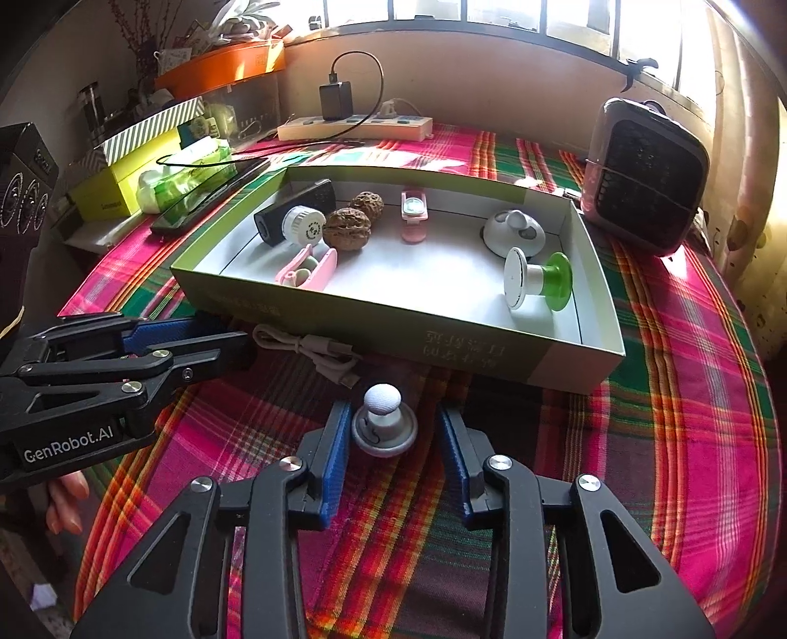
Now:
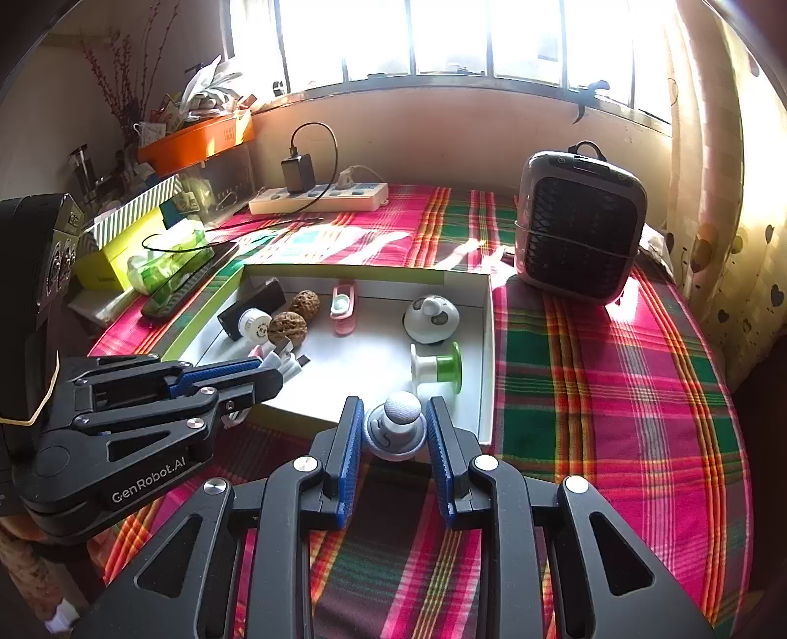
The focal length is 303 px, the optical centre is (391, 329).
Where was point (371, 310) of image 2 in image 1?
[441, 222]
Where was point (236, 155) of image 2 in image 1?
[264, 84]
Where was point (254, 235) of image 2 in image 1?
[285, 155]
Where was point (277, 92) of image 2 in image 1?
[313, 26]
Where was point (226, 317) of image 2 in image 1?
[266, 215]
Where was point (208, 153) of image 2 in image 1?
[236, 76]
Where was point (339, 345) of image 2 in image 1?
[409, 252]
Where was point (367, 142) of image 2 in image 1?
[409, 80]
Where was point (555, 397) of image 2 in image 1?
[640, 330]
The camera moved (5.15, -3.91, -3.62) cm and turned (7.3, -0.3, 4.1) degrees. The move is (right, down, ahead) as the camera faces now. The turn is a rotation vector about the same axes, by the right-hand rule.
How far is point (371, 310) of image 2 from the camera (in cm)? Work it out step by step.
In image 1: (441, 222)
Lens distortion: small
Without the rotation = (441, 222) rotated by (-7.3, 0.3, -4.1) degrees = (435, 260)
Disparity in x = 435 - 371 = 64 px
Pixels from centre = 435 - 391 = 44 px
Depth = (focal length * move right - pixels from centre * move ahead) / disparity = (303 * 5.15 - 44 * (-3.62)) / 64 = (1560.45 - (-159.28)) / 64 = 1719.73 / 64 = 26.9 cm
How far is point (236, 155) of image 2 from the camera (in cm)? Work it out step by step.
In image 1: (264, 84)
Lens distortion: too large to triangulate
Depth ≈ 52.1 cm
